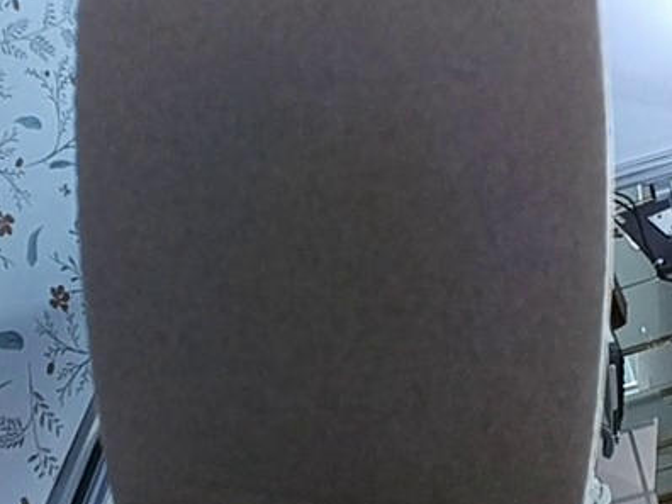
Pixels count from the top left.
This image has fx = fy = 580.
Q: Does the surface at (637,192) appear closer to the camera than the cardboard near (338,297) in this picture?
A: nope
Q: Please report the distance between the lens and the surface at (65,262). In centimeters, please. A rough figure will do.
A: 37 cm
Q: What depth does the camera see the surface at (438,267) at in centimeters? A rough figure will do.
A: 5 cm
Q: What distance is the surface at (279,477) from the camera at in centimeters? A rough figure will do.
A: 6 cm
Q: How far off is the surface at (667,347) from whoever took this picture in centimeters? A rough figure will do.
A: 434 cm
